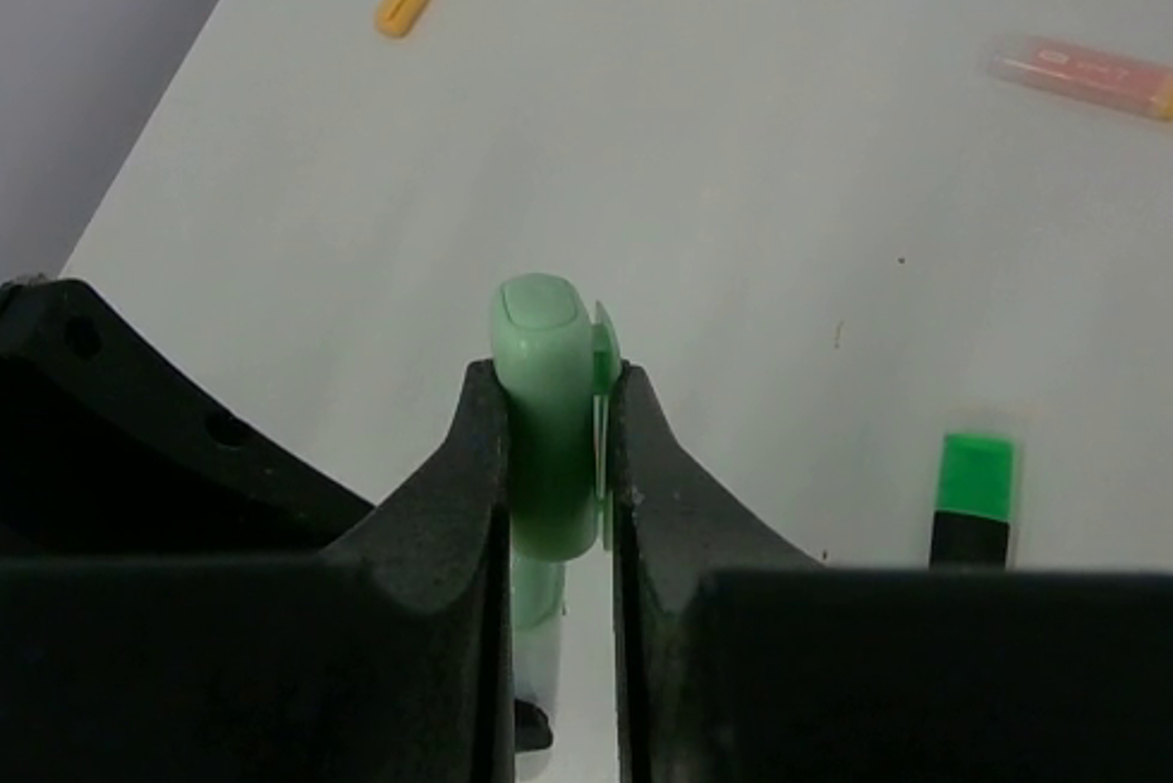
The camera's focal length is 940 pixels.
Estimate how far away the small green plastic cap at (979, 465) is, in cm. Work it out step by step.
Actual size ≈ 3.2 cm
Edge pixels: (973, 515), (983, 434)
Apparent size = √((983 - 973)² + (515 - 434)²) = 82 px
Depth = focal length · actual size / apparent size = 940 · 3.2 / 82 = 36.7 cm
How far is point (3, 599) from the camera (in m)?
0.03
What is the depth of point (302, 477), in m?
0.19
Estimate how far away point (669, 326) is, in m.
0.46
